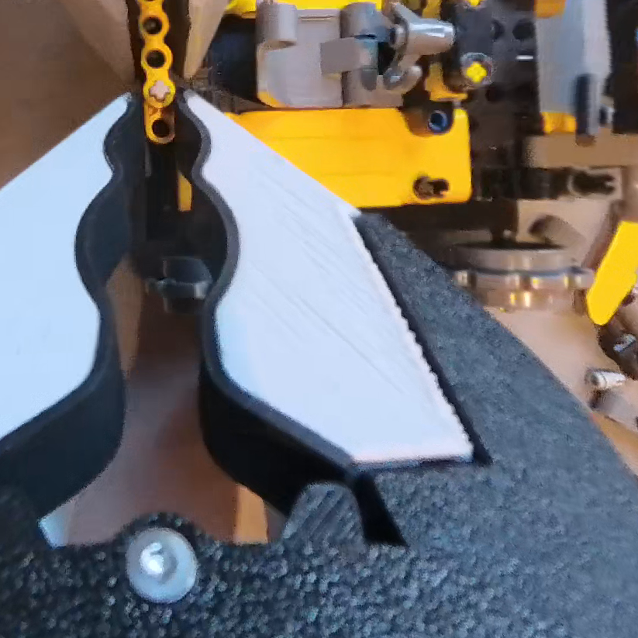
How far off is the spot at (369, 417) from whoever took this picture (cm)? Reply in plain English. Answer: I'd estimate 7.6 cm.
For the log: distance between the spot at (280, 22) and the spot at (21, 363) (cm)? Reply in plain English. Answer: My estimate is 9.6 cm.
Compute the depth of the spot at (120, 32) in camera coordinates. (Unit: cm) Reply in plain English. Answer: Estimated at 11.6 cm.
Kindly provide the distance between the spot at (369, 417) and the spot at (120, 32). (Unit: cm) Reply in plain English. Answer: Somewhere around 9.2 cm.
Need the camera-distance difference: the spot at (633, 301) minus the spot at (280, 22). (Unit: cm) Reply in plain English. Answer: 10.3 cm farther.
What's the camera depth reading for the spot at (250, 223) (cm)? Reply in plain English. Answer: 9.5 cm.
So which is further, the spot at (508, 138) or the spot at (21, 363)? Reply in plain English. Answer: Probably the spot at (508, 138).
